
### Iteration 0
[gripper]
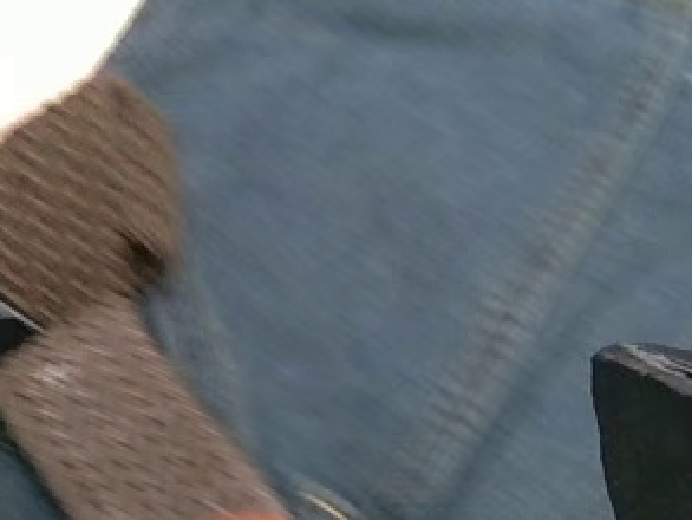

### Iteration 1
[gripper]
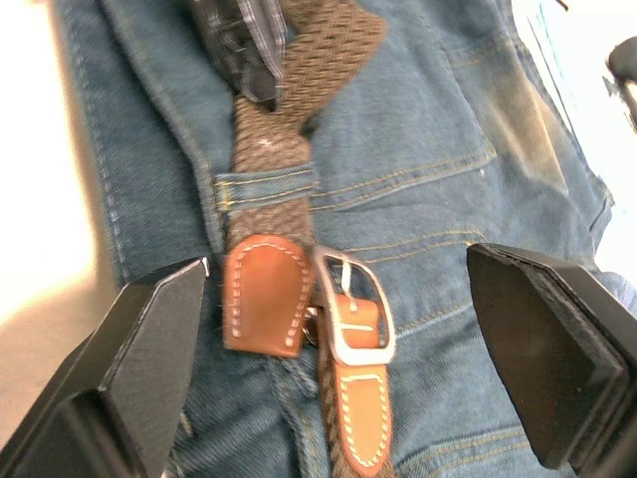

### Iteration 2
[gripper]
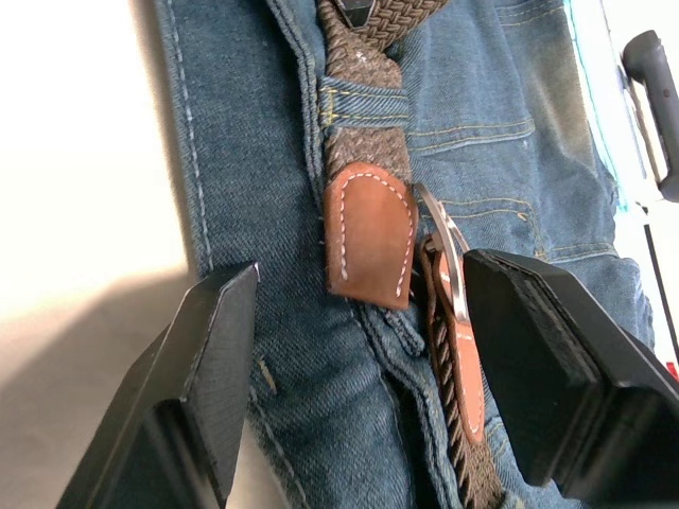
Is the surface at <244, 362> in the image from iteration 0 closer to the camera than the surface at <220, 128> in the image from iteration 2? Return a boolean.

False

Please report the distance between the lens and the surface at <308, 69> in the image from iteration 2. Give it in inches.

4.3 inches.

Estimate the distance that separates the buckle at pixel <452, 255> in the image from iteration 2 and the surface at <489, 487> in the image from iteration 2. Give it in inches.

2.7 inches.

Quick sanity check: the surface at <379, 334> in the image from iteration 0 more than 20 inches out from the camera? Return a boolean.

False

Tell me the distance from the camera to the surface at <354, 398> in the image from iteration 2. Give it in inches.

4.0 inches.

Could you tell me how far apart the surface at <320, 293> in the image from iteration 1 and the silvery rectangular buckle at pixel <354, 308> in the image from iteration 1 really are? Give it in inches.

0.5 inches.

